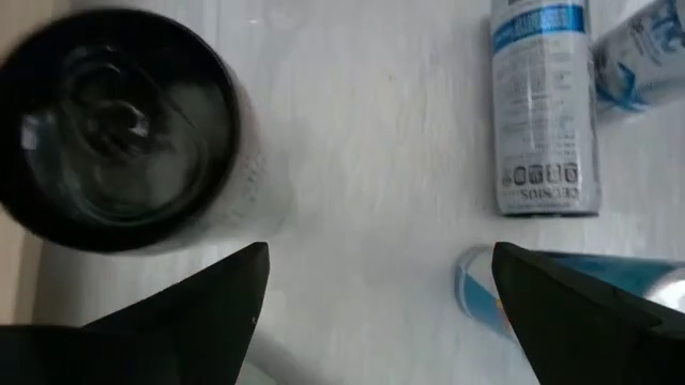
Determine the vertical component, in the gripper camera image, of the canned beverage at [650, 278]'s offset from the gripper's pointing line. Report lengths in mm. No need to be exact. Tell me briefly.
Move 8 mm down.
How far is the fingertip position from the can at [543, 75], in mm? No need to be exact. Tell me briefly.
Something like 163 mm.
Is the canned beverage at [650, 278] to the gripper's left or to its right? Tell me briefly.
Right, as far as I can tell.
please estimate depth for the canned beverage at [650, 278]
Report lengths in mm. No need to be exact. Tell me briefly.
Depth: 112 mm.
